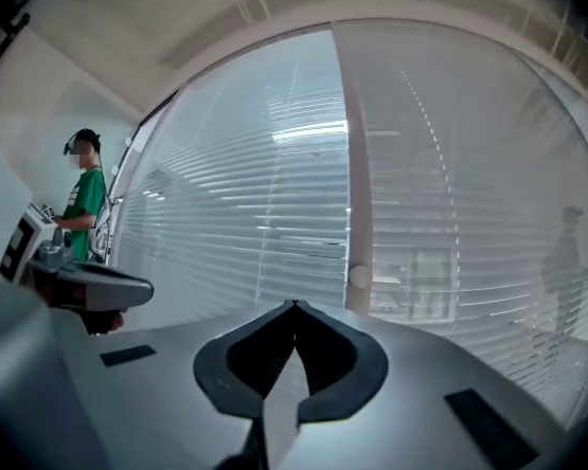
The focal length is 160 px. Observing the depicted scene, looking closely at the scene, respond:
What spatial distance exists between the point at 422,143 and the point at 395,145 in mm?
54

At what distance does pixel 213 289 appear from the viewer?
0.295 metres

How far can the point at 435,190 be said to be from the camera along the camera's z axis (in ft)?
0.661

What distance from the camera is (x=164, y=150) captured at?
0.508 metres

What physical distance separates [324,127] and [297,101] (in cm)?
13.9

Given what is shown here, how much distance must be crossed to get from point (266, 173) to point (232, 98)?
40.7cm

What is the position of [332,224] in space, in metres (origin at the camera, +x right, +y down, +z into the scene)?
(0.059, -0.015, 0.244)

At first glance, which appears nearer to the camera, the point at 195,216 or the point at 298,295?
the point at 298,295

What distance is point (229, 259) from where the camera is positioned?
296 mm

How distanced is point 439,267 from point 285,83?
587mm

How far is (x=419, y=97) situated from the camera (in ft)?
0.761

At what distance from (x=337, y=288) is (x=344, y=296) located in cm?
1.6

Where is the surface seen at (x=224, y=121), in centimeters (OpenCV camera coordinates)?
(-22.1, -35.5, 40.7)

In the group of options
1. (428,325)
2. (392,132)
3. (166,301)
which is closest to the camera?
(428,325)

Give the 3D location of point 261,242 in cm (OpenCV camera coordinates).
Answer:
(-5.8, 1.4, 28.0)

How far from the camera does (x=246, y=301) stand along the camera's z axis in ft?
0.878

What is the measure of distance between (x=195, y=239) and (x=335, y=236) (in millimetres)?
307

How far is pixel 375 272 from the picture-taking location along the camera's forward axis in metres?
0.210

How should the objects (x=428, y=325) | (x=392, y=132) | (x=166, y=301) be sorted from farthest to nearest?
(x=166, y=301)
(x=392, y=132)
(x=428, y=325)

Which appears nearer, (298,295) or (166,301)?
(298,295)

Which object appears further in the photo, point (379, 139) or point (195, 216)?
point (195, 216)

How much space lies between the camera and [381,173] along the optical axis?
232mm

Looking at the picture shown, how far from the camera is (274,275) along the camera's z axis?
0.260 m
